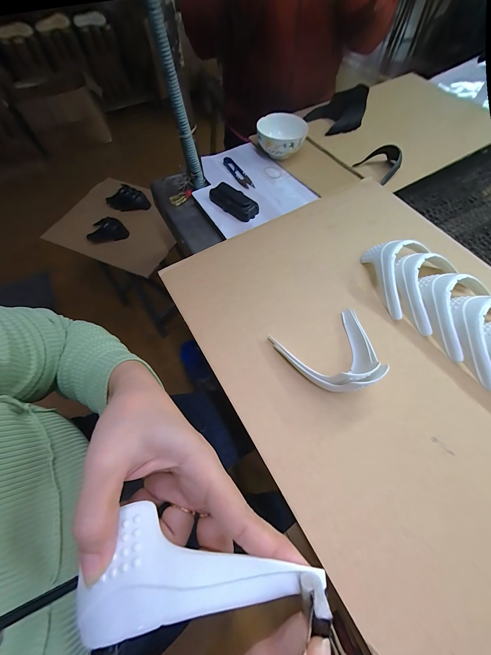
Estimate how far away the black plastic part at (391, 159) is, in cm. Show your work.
Endpoints: (355, 168), (392, 144)
True size ≈ 10.0 cm
Size in the image = √((392 - 355)² + (168 - 144)²) = 44 px
Focal length ≈ 240 px
Depth = focal length · true size / size in the image = 240 · 10.0 / 44 = 54.5 cm
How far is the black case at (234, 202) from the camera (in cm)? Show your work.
Endpoints: (213, 187), (254, 217)
True size ≈ 10.7 cm
Size in the image = √((254 - 213)² + (217 - 187)²) = 51 px
Depth = focal length · true size / size in the image = 240 · 10.7 / 51 = 50.4 cm
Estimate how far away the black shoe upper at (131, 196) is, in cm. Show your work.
Endpoints: (113, 194), (148, 209)
True size ≈ 14.9 cm
Size in the image = √((148 - 113)² + (209 - 194)²) = 38 px
Depth = focal length · true size / size in the image = 240 · 14.9 / 38 = 94.1 cm
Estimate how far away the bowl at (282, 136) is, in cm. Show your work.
Endpoints: (256, 133), (307, 133)
True size ≈ 12.2 cm
Size in the image = 307 - 256 = 51 px
Depth = focal length · true size / size in the image = 240 · 12.2 / 51 = 57.4 cm
